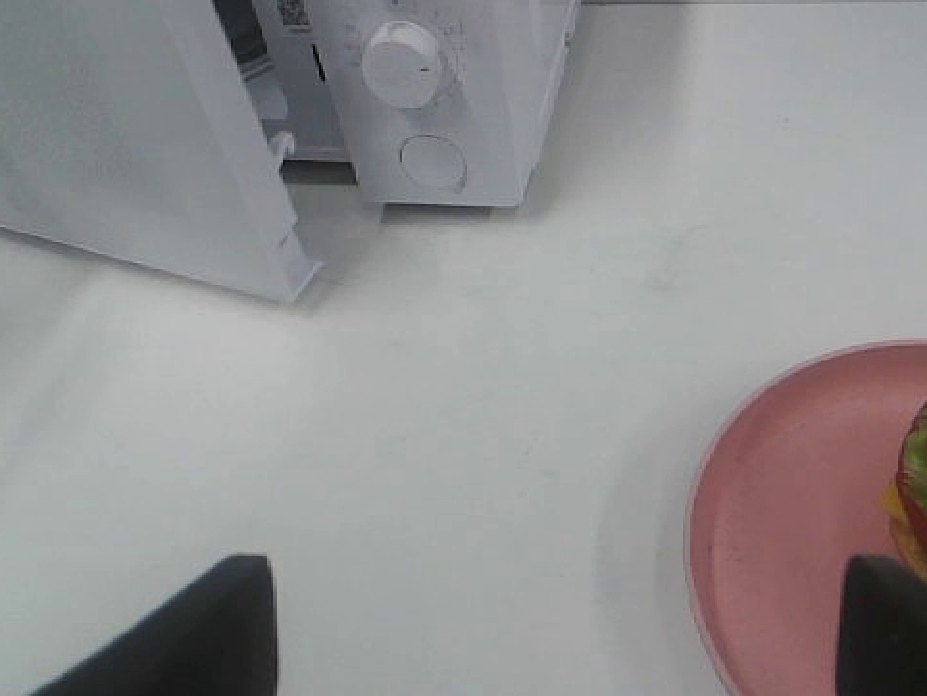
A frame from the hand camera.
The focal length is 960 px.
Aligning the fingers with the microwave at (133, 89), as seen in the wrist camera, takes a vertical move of 0.039 meters up.
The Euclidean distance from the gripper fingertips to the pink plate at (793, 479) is 0.296 meters.
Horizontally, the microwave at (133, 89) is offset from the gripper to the left.
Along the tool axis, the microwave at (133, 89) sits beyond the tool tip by 0.321 meters.
